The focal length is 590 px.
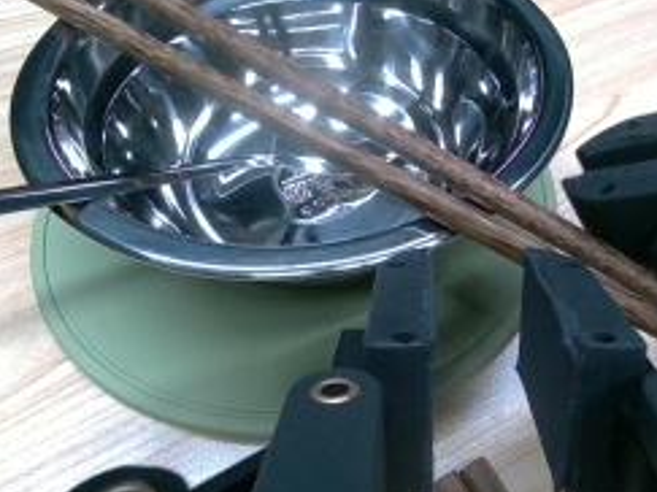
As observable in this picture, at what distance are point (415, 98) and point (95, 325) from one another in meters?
0.12

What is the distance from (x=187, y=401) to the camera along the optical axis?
0.500 ft

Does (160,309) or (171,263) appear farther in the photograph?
(160,309)

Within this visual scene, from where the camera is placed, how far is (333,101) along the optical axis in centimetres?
12.4

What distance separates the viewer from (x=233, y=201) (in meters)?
0.18

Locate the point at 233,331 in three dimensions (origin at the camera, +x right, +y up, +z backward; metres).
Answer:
(-0.025, -0.023, -0.163)

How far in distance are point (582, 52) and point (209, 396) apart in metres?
0.20

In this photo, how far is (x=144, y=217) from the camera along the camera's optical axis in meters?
0.14

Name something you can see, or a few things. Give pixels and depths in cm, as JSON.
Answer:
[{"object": "green mat", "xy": [182, 360], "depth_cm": 15.9}]

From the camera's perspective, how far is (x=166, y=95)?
0.18 meters

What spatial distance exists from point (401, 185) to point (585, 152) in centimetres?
4.0

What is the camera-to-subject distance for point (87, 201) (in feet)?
0.42

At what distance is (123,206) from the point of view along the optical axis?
5.32 inches

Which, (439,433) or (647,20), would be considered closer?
(439,433)

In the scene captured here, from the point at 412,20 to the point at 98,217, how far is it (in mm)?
120

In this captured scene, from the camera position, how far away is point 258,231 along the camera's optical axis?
175 mm

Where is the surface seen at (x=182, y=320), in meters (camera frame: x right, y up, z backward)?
(-0.039, -0.020, -0.166)

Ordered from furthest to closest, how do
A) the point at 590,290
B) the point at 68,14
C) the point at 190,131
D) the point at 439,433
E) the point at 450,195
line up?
the point at 190,131 > the point at 68,14 > the point at 439,433 > the point at 450,195 > the point at 590,290
